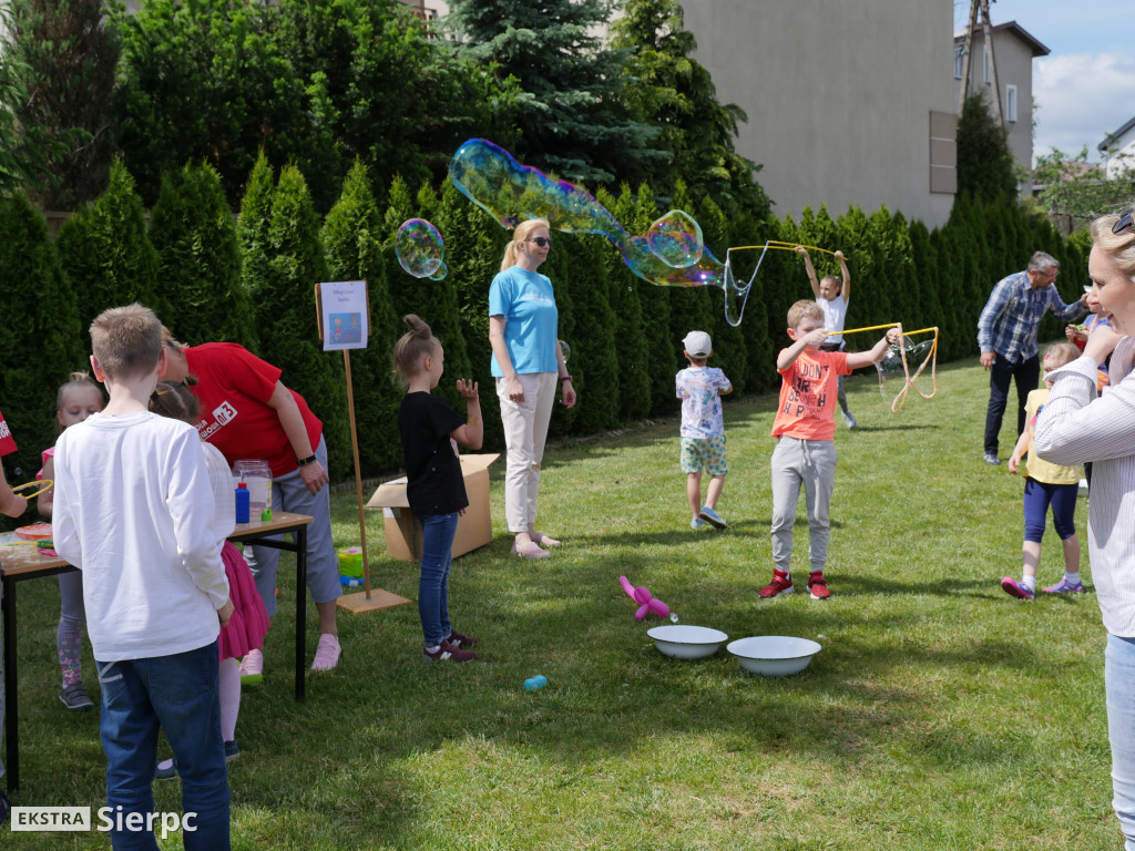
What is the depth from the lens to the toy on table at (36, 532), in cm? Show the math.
Opposite edges: (15, 533), (52, 530)
Real span across the line of sight ~ 15.0 cm
Apparent span = sqrt((52 - 15)**2 + (533 - 530)**2) = 37 px
Focal length ~ 960 px
Depth = focal length * real span / apparent span = 960 * 15.0 / 37 = 389.2 cm
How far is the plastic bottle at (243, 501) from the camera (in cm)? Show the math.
Opposite edges: (242, 483), (243, 524)
Real span across the line of sight ~ 17.0 cm
Apparent span = sqrt((243 - 242)**2 + (524 - 483)**2) = 41 px
Depth = focal length * real span / apparent span = 960 * 17.0 / 41 = 398.0 cm
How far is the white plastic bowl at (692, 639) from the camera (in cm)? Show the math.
Opposite edges: (647, 633), (726, 640)
Real span across the line of sight ~ 37.5 cm
Apparent span = sqrt((726 - 647)**2 + (640 - 633)**2) = 79 px
Depth = focal length * real span / apparent span = 960 * 37.5 / 79 = 455.7 cm
